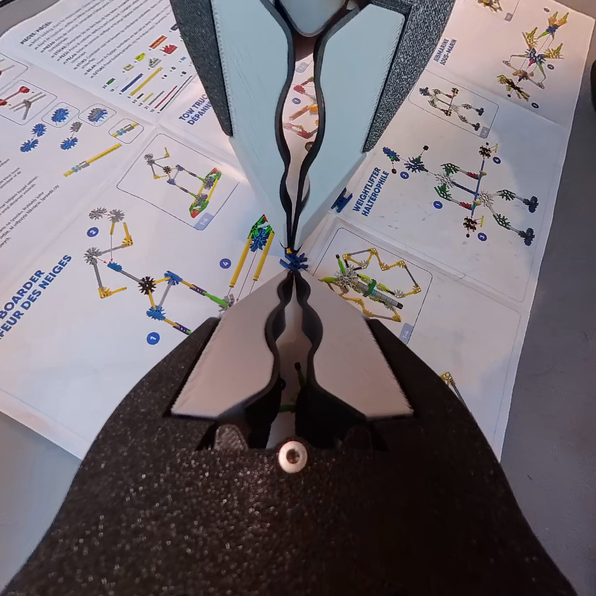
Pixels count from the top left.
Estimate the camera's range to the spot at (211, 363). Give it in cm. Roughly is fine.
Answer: The camera is 8 cm from the spot at (211, 363).
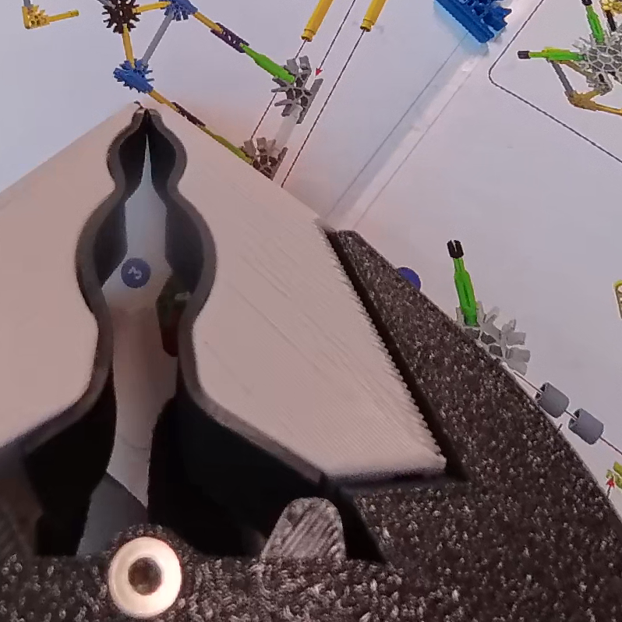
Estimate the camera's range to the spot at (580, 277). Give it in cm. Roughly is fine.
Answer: The camera is 16 cm from the spot at (580, 277).
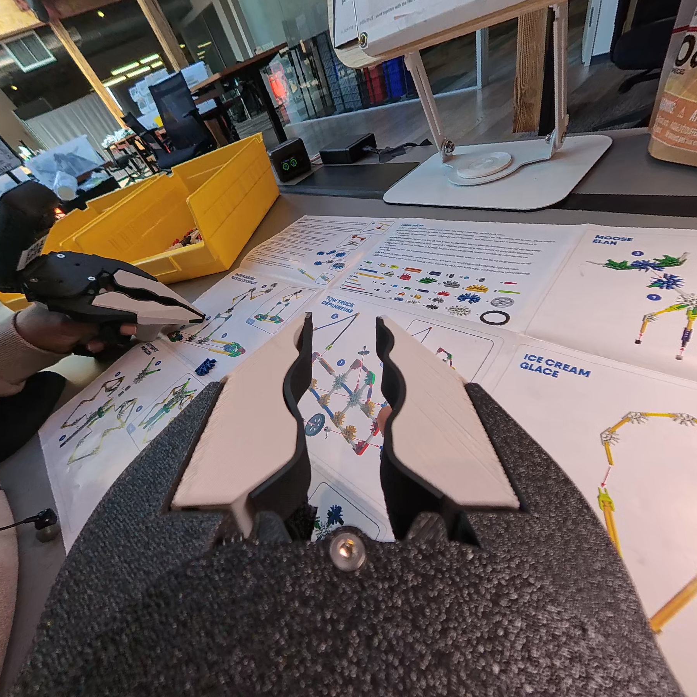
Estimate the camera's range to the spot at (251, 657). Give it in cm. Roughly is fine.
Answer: The camera is 4 cm from the spot at (251, 657).
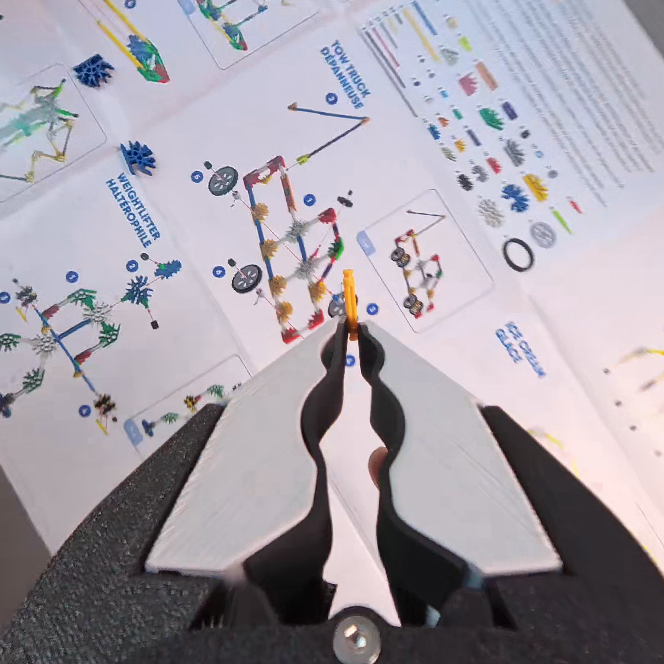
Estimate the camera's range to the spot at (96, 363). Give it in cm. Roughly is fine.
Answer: The camera is 24 cm from the spot at (96, 363).
